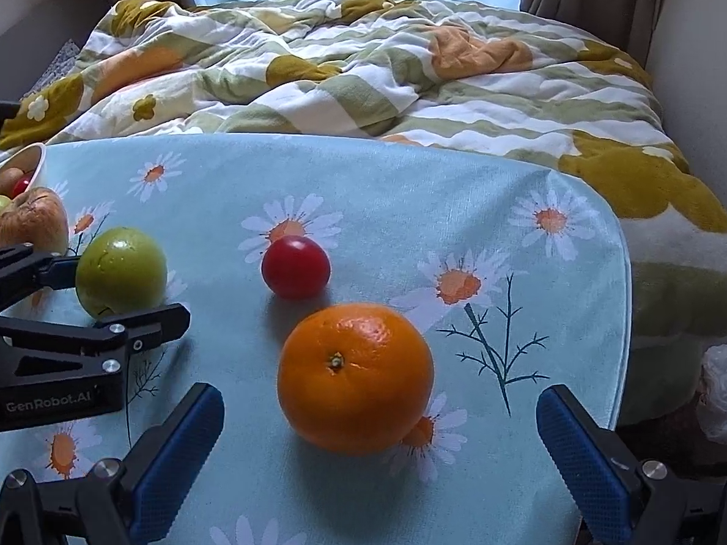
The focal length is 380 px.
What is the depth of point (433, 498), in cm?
13.3
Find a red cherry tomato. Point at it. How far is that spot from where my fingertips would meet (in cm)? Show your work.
Where the fingertips would meet: at (379, 387), depth ≈ 12.9 cm
Red cherry tomato: at (296, 269), depth ≈ 17.0 cm
Forward = object depth - fingertip depth = 17.0 - 12.9 = 4.1 cm
Right of the fingertips ≈ -3.8 cm
Down from the fingertips ≈ -4.3 cm
Total distance = sqrt(forward^2 + right^2 + down^2) = sqrt(4.1^2 + (-3.8)^2 + (-4.3)^2) = 7.1 cm
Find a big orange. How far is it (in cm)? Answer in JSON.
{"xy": [353, 368], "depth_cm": 11.9}
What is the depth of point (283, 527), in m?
0.130
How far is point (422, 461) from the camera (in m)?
0.142
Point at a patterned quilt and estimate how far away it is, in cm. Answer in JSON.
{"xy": [330, 57], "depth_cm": 70.7}
